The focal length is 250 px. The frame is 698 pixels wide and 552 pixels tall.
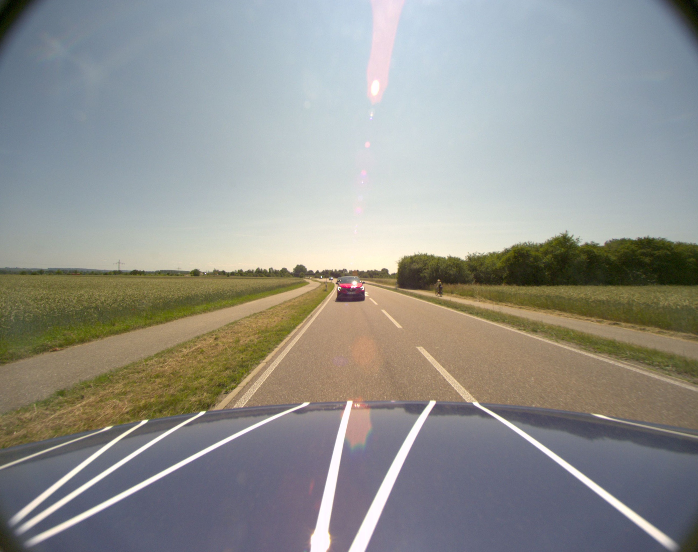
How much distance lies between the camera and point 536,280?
3336 centimetres

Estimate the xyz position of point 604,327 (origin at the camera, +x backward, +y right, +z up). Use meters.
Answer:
(-9.89, 10.25, -1.96)

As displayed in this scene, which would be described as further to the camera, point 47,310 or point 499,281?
point 499,281

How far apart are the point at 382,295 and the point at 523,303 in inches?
381

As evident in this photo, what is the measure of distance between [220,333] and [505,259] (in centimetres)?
4032

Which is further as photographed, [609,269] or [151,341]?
[609,269]

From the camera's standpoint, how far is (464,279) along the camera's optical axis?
33888mm

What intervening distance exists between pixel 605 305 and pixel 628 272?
32.2 metres

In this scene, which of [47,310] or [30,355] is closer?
[30,355]

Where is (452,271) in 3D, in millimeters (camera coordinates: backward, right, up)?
(-33297, 13817, 971)

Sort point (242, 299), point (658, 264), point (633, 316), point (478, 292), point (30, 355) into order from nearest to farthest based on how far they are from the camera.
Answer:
1. point (30, 355)
2. point (633, 316)
3. point (242, 299)
4. point (478, 292)
5. point (658, 264)

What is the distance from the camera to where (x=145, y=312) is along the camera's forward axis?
10582 millimetres

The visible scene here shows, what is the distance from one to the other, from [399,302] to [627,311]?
388 inches

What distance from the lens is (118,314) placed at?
9.16 m

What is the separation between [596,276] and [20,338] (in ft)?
157

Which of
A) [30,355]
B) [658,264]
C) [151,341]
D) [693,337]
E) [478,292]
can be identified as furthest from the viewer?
[658,264]

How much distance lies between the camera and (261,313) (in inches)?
477

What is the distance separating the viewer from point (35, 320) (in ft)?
24.1

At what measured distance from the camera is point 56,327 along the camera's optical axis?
779 cm

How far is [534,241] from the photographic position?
42955 mm

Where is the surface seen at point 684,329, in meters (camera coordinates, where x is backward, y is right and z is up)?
(-8.57, 11.68, -1.77)

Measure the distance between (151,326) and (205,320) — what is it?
2.02 m

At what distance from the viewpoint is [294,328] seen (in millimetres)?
8060
